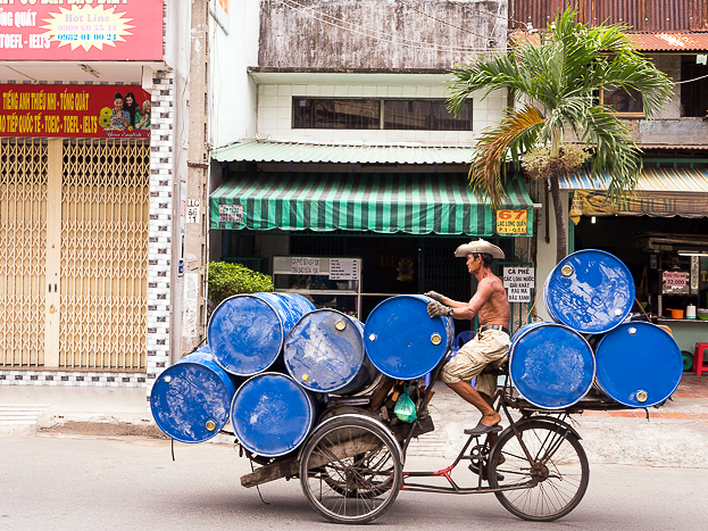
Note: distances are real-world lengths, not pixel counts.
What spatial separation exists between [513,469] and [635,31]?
31.3 feet

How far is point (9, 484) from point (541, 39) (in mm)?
7866

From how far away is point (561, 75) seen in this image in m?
8.18

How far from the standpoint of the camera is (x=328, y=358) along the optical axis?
183 inches

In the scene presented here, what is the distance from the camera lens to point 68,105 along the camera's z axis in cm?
920

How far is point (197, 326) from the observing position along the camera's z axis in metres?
7.07

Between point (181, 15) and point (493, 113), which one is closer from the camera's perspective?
point (181, 15)

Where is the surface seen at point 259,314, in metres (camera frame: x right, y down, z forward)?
(-0.65, 0.34, 4.69)

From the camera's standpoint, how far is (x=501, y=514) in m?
5.03

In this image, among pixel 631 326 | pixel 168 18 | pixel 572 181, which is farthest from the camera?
pixel 572 181

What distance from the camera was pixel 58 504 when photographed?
498 cm

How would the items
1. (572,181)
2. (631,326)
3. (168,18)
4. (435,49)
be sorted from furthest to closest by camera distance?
(435,49) > (572,181) > (168,18) > (631,326)

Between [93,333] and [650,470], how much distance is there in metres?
7.23

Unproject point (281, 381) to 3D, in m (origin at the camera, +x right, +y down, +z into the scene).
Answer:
(-0.50, 0.80, 4.69)

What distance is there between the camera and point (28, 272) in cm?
948

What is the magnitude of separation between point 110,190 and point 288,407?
590cm

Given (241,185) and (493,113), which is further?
(493,113)

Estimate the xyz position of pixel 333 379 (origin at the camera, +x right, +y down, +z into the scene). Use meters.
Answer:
(-0.14, 0.78, 4.65)

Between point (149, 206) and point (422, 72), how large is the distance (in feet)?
16.8

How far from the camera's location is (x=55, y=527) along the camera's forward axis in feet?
14.7

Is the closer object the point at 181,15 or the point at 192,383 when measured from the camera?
the point at 192,383

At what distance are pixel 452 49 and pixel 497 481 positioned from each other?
28.5 feet

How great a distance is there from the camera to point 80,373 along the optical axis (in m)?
9.26
